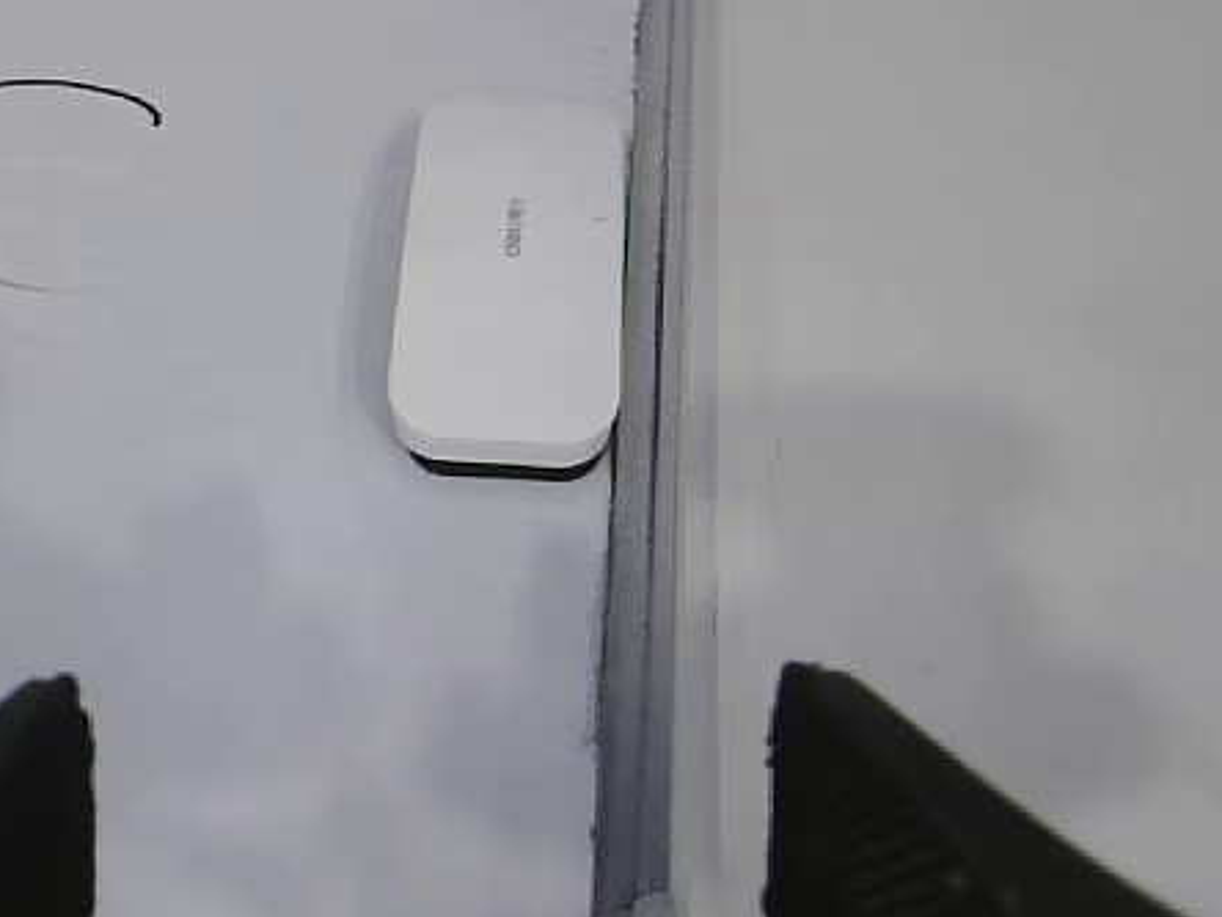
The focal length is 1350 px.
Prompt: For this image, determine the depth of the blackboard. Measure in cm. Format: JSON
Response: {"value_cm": 42.9}

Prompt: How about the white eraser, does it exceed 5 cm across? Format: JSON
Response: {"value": true}

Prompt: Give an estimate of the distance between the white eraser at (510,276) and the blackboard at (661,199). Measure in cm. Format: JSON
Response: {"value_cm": 7.5}

